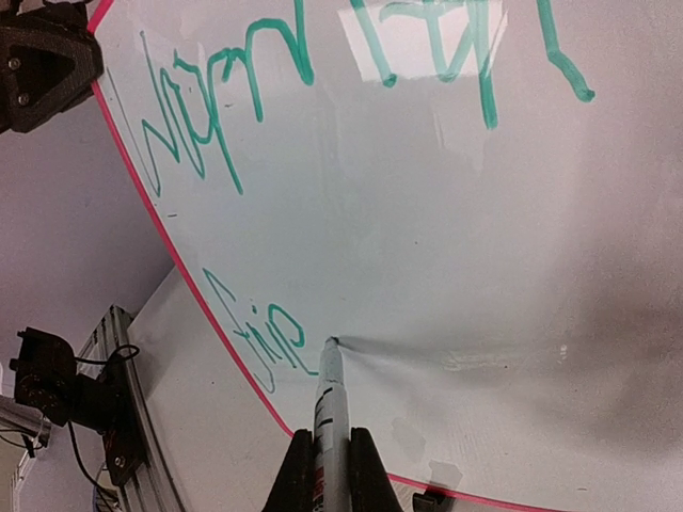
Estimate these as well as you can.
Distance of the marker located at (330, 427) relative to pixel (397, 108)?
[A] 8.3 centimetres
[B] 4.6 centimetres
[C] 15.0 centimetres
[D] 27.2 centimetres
[A]

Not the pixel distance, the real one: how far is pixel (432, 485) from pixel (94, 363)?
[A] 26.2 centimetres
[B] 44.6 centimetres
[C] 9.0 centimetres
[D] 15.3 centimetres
[B]

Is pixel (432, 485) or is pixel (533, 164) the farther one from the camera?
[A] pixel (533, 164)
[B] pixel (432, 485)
[B]

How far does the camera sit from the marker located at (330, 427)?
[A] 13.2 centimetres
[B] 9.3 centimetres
[B]

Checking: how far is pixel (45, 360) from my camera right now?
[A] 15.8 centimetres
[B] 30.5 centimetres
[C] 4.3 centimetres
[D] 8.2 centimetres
[B]

